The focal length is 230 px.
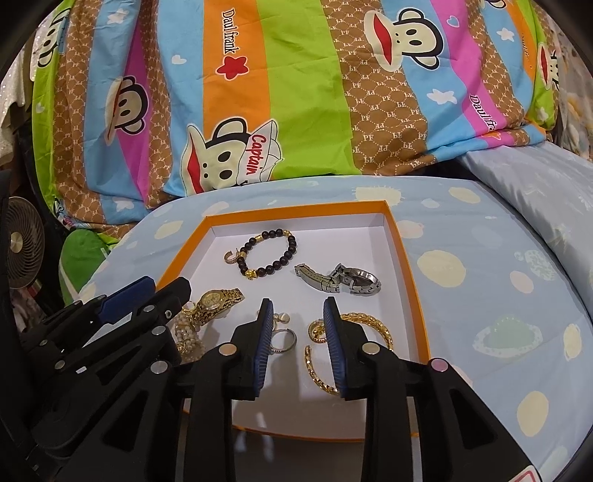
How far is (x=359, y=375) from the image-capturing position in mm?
66

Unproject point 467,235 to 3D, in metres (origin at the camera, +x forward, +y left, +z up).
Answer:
(0.198, -0.183, 0.015)

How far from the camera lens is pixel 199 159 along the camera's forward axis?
391 mm

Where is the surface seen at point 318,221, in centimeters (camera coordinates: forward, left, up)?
(24.0, -2.2, 2.9)

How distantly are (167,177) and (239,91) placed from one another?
242mm

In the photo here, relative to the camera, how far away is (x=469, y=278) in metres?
0.158

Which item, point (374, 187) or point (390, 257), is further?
point (374, 187)

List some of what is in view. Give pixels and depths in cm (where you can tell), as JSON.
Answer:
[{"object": "gold chain bracelet", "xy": [374, 326]}, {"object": "black bead bracelet", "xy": [293, 245]}, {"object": "silver ring", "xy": [285, 339]}, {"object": "small fan", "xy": [19, 252]}, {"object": "orange tray", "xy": [404, 267], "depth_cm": 15.6}, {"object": "silver watch", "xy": [339, 281], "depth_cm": 17.8}]

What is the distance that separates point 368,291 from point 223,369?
0.424 feet

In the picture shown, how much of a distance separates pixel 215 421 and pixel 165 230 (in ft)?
1.106

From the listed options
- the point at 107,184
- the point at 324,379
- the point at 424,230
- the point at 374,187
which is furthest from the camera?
the point at 107,184

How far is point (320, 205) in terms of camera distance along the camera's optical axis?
232 mm

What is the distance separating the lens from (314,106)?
1.178 feet

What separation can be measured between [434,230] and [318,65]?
377 mm

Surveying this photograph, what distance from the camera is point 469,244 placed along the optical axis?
18.8 centimetres

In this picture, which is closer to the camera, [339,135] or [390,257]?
[390,257]

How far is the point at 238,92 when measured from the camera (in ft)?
1.193

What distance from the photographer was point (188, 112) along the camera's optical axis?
360 mm
